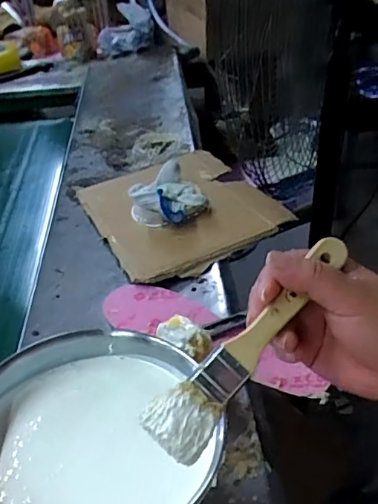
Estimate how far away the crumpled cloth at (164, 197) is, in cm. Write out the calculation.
Opposite edges: (138, 223), (193, 183)
True span across the view ≈ 9.5 cm
Span in pixels = sqrt((193 - 138)^2 + (223 - 183)^2) = 68 px
Focal length ≈ 510 px
Distance = focal length * true span / span in pixels = 510 * 9.5 / 68 = 71.2 cm
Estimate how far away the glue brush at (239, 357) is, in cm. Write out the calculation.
Opposite edges: (329, 237), (166, 453)
True span across the view ≈ 15.5 cm
Span in pixels = sqrt((329 - 166)^2 + (453 - 237)^2) = 271 px
Distance = focal length * true span / span in pixels = 510 * 15.5 / 271 = 29.2 cm
